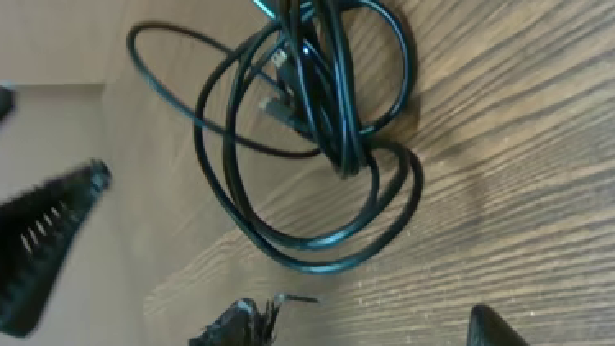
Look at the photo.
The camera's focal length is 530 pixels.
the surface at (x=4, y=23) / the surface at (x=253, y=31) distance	0.51 m
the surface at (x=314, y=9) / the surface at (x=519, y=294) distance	0.17 m
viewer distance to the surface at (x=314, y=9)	0.27 m
